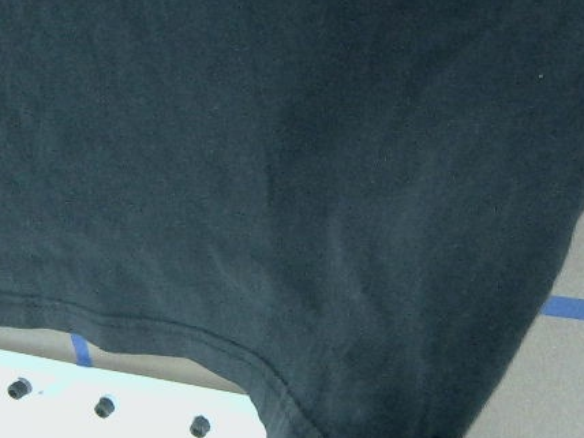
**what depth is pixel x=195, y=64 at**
~265 mm.

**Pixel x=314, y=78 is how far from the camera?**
~249 mm.

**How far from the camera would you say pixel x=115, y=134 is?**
~297 mm.

